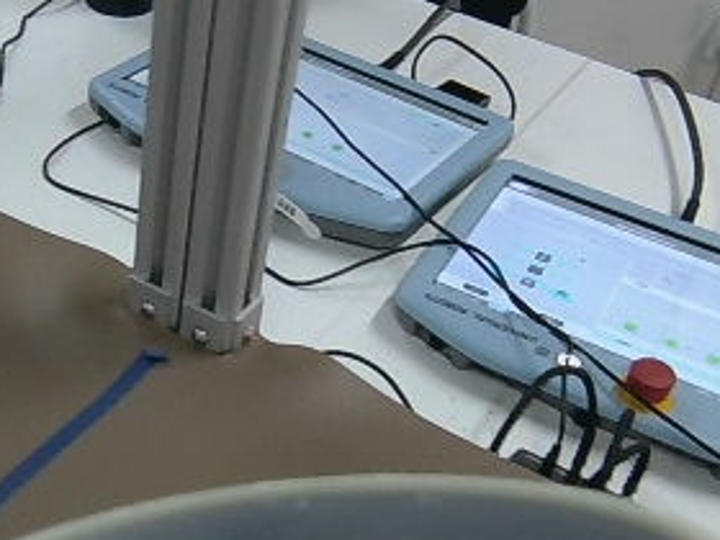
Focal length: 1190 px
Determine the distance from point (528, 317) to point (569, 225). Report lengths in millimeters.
Somewhere around 125 mm.
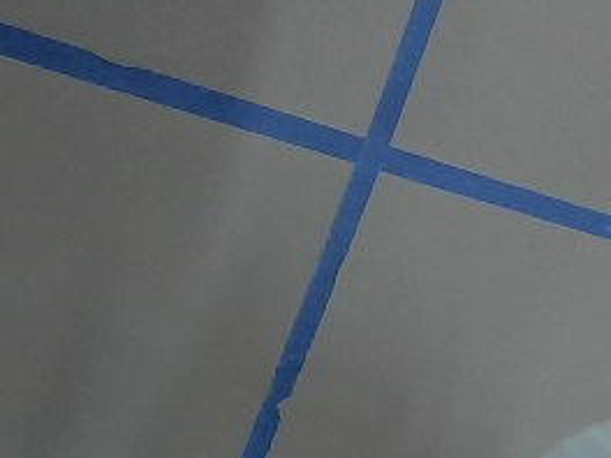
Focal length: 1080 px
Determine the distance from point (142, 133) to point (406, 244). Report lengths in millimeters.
Somewhere around 106 mm.
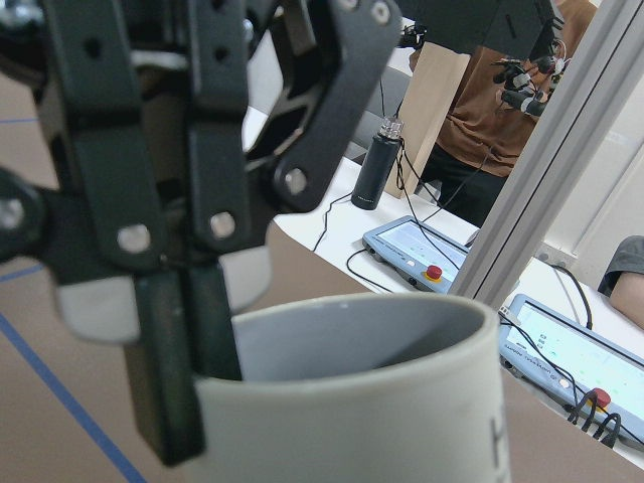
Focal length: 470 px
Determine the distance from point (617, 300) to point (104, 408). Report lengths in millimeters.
Somewhere around 1115 mm.
